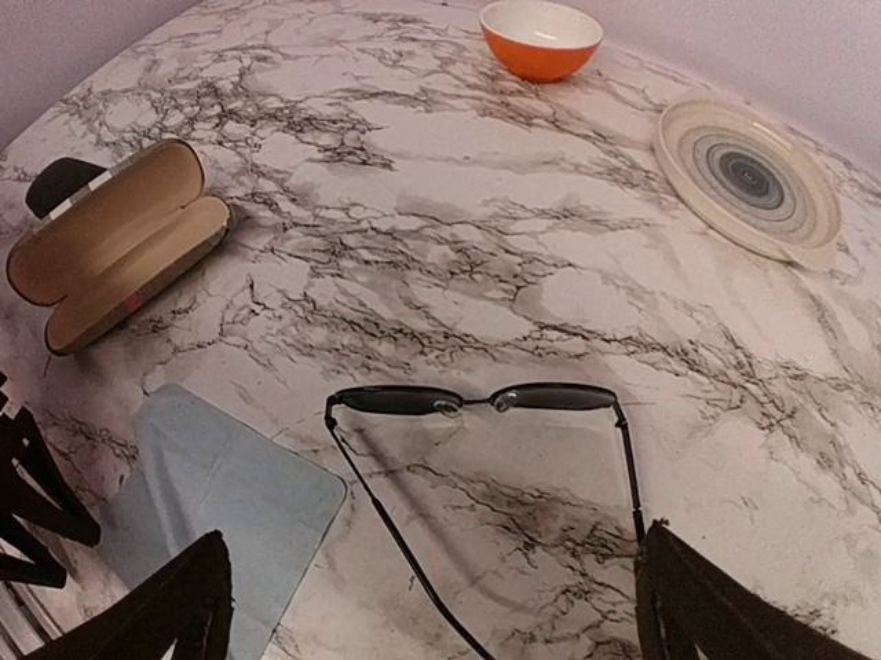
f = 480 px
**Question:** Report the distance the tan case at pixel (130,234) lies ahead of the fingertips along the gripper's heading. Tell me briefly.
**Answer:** Approx. 23.0 centimeters.

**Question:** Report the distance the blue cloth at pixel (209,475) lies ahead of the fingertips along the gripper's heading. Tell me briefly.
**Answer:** Approx. 11.0 centimeters.

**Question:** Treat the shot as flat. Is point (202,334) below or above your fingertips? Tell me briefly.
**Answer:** In the shot, point (202,334) is above the fingertips.

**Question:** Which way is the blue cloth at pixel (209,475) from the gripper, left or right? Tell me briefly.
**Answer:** Left, no doubt.

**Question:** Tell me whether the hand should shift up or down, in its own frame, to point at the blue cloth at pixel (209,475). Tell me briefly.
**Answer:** Shift down.

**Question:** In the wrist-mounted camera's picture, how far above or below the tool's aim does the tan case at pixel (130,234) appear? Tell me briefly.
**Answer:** You need 2.0 centimeters up.

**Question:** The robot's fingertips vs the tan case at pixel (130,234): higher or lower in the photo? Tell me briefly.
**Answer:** In the photo, the robot's fingertips appear lower than the tan case at pixel (130,234).

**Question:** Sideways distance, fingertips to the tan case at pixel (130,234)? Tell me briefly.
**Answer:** Around 21.4 centimeters to the left.

